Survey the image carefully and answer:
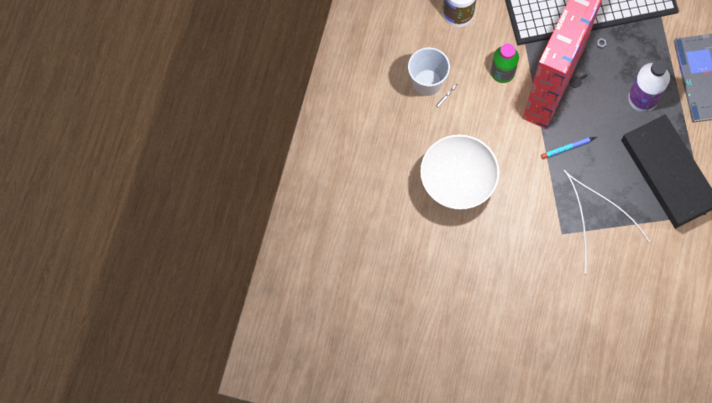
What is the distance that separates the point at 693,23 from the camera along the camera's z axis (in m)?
2.80

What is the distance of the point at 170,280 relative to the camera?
329.3cm

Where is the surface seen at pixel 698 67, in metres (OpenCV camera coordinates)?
(0.728, -0.285, 2.751)

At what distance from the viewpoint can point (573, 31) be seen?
247.0 centimetres

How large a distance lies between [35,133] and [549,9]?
4.696 ft

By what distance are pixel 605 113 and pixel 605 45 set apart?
15.4cm

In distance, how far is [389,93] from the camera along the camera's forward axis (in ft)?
9.06

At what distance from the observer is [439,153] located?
2.69 metres

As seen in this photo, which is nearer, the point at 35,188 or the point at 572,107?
the point at 572,107

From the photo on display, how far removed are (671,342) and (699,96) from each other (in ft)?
1.75

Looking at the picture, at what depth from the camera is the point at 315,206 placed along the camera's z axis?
2.69 meters

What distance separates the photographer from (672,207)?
2.64 metres

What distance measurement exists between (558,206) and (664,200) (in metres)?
0.21

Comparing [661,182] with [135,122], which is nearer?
[661,182]

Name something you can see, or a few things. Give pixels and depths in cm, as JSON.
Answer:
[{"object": "box", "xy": [560, 60], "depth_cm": 245.2}, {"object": "bowl", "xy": [459, 172], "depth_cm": 270.0}]

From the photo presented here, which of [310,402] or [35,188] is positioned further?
[35,188]

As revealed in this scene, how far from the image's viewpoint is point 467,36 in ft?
9.18

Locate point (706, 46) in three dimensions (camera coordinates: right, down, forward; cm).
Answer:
(75.0, -33.1, 276.5)
